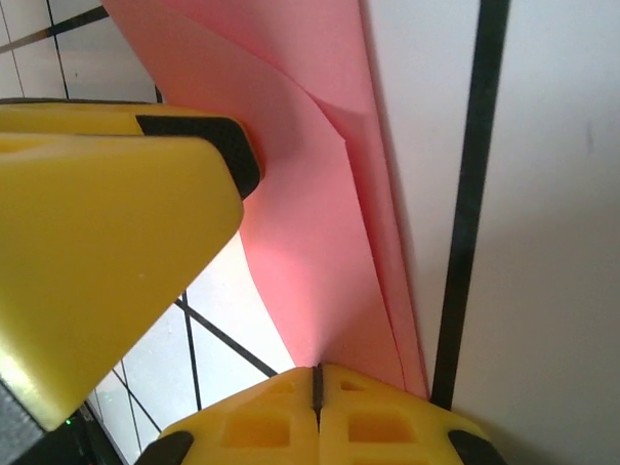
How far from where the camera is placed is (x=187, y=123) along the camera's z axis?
0.082 m

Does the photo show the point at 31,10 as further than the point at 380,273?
Yes

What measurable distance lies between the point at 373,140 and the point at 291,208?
26mm

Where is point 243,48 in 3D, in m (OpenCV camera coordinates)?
(-0.013, -0.037, 0.082)

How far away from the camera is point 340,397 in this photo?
0.073m

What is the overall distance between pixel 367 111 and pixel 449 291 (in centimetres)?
3.2

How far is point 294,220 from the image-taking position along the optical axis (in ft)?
0.285

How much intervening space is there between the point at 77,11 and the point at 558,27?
0.171m

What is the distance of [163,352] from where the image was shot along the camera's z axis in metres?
0.180

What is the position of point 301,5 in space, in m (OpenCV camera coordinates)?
(-0.001, -0.039, 0.070)

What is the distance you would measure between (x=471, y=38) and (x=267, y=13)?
0.129 ft

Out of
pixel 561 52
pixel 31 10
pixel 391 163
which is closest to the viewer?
pixel 561 52

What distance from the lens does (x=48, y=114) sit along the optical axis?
0.070 meters

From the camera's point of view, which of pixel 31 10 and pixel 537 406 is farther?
pixel 31 10

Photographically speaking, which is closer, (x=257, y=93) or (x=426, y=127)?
(x=426, y=127)

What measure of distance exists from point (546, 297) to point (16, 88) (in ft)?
1.087

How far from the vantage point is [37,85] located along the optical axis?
22.7cm

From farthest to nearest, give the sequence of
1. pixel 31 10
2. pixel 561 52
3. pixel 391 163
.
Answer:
1. pixel 31 10
2. pixel 391 163
3. pixel 561 52

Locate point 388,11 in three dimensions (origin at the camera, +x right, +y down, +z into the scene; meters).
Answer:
(0.012, -0.033, 0.061)

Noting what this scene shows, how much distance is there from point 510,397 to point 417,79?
0.051m

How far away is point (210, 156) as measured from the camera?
60 millimetres

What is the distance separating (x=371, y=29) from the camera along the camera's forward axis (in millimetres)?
64

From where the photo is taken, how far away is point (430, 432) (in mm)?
62
